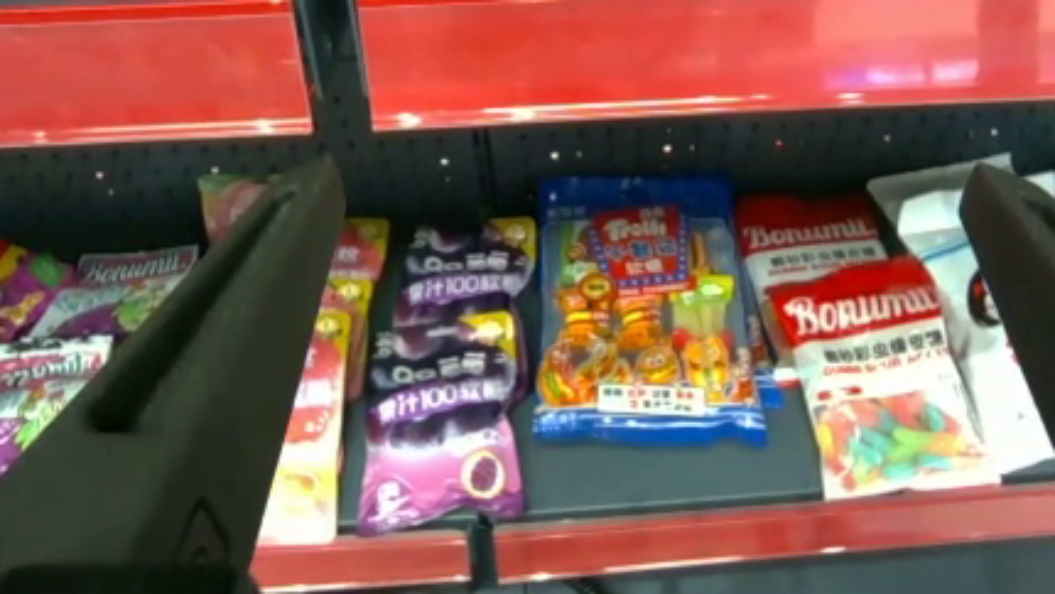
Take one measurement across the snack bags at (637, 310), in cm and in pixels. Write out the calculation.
Real span ≈ 15.2 cm
Opposite edges: (543, 310), (744, 310)
Apparent span = 744 − 543 = 201 px
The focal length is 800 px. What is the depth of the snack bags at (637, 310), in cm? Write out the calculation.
Depth = focal length × real span / apparent span = 800 × 15.2 / 201 = 60.5 cm
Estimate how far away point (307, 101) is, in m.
0.280
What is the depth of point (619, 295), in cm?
60.8
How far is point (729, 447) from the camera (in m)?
0.553
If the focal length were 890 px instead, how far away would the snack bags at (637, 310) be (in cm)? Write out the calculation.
Depth = focal length × real span / apparent span = 890 × 15.2 / 201 = 67.3 cm
